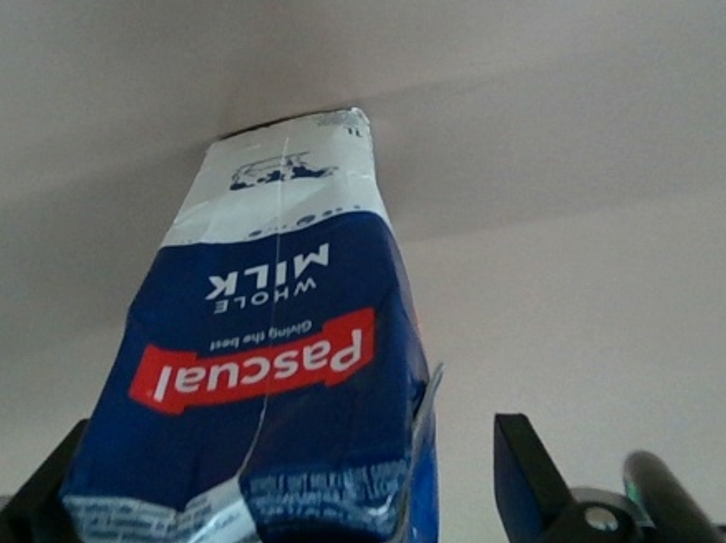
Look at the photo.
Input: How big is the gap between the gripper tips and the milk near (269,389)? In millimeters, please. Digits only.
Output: 36
